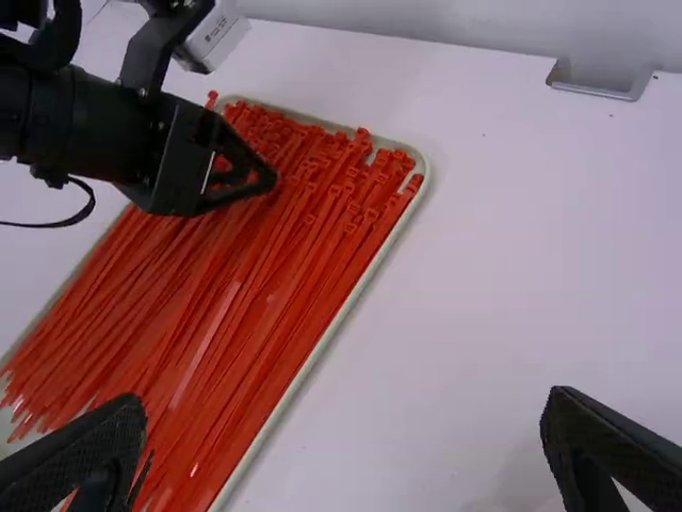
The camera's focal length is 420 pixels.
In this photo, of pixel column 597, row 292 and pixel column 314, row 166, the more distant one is pixel column 314, row 166.
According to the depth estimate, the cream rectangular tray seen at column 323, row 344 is 10.9 in from the camera.
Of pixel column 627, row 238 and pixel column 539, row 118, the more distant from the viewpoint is pixel column 539, row 118.
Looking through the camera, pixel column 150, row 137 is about 9.7 in away.
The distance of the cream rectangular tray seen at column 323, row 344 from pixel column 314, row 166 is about 5.7 in.
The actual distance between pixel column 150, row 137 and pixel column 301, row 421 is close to 7.8 in.
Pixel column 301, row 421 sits 10.5 in from the camera.
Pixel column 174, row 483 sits 10.6 in from the camera.
